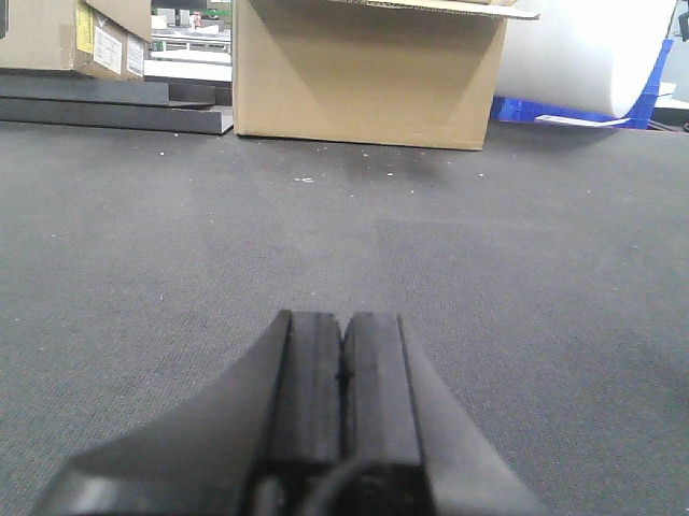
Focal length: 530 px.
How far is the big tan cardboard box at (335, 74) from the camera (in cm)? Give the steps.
Actual size ≈ 44.8 cm
Edges: (234, 74), (496, 74)
Size in the image = 496 − 234 = 262 px
Distance = focal length × actual size / size in the image = 530 × 44.8 / 262 = 90.6 cm
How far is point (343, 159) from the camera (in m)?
0.84
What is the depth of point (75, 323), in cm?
37.3
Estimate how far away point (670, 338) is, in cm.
41.1
